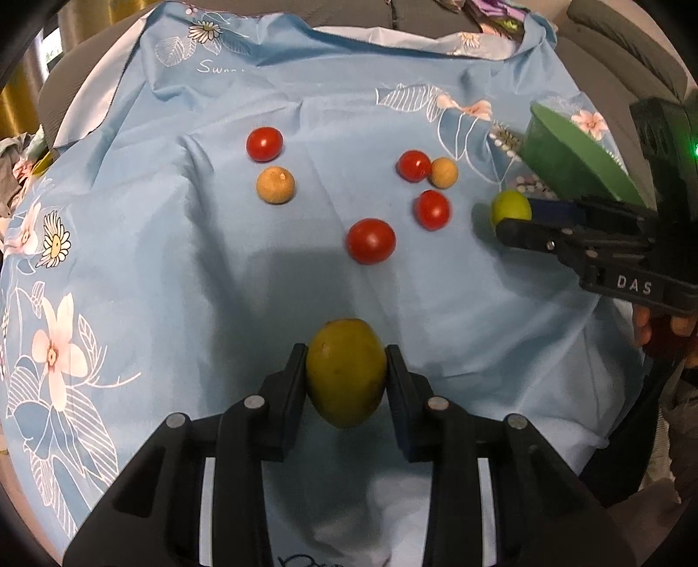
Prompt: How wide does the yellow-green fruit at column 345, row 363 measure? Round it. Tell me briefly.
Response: Somewhere near 0.03 m.

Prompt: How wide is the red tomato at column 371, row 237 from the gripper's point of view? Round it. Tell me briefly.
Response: 0.03 m, roughly.

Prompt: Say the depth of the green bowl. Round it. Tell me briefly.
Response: Depth: 0.16 m.

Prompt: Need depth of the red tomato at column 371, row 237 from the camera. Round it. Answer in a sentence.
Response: That's 0.15 m.

